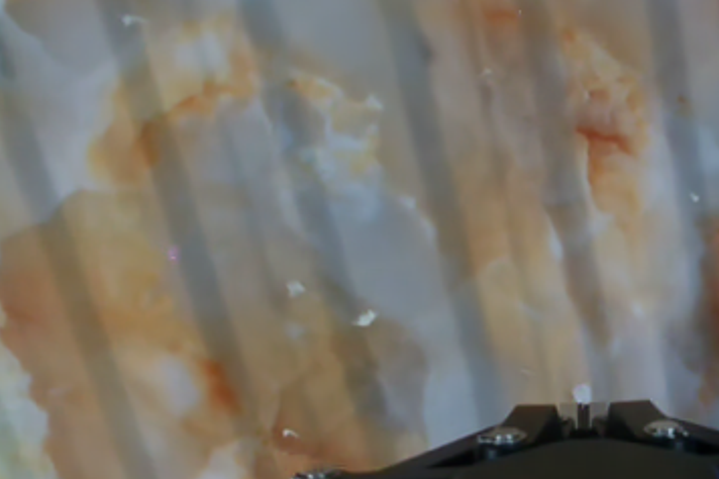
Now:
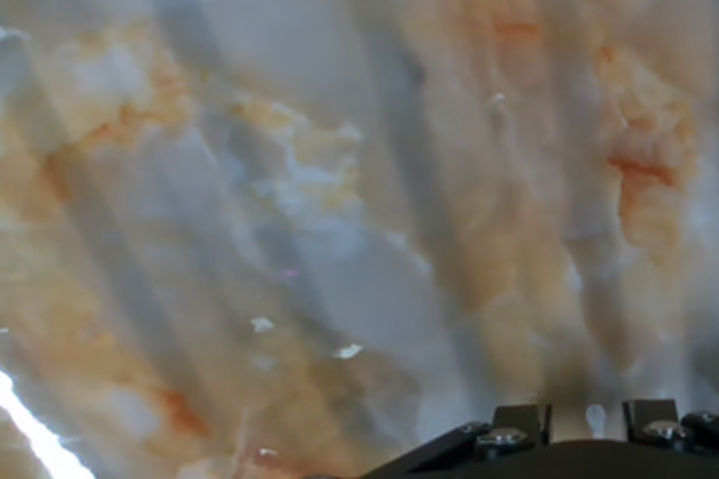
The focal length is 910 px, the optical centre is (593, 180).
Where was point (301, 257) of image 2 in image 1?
[332, 221]
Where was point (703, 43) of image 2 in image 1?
[641, 25]
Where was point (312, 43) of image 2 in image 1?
[349, 27]
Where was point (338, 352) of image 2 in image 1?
[357, 320]
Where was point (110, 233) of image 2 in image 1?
[183, 196]
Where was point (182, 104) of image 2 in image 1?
[251, 78]
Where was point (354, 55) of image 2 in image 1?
[380, 37]
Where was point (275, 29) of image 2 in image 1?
[323, 16]
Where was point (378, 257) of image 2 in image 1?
[393, 221]
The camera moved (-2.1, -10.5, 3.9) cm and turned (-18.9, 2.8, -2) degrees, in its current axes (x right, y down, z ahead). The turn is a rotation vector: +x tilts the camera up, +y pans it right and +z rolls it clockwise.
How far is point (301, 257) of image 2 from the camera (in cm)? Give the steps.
Match in image 1: (332, 221)
Lens distortion: small
With the camera's turn undone = (332, 221) rotated by (18.9, -2.8, 2) degrees = (274, -99)
Parallax in y = -99 - 257 = -356 px
Pixels from centre = -99 - 180 = -279 px
Depth = (focal length * move down - pixels from centre * move ahead) / parallax = (910 * (-10.5) - (-279) * 3.9) / (-356) = (-9555 - (-1088.1)) / (-356) = -8466.9 / (-356) = 23.8 cm
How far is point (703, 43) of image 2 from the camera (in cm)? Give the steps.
Match in image 1: (641, 25)
Lens distortion: small
With the camera's turn undone = (641, 25) rotated by (18.9, -2.8, 2) degrees = (611, -314)
Parallax in y = -314 - 43 = -357 px
Pixels from centre = -314 - 180 = -494 px
Depth = (focal length * move down - pixels from centre * move ahead) / parallax = (910 * (-10.5) - (-494) * 3.9) / (-357) = (-9555 - (-1926.6)) / (-357) = -7628.4 / (-357) = 21.4 cm
